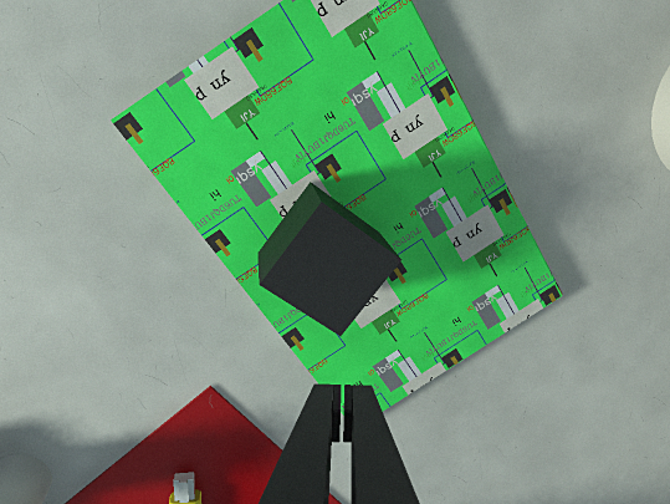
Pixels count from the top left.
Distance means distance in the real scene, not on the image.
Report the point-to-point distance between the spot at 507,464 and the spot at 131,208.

~0.295 meters

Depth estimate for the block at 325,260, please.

~0.249 meters

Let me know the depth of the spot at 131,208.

~0.284 meters

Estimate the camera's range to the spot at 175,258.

~0.296 meters

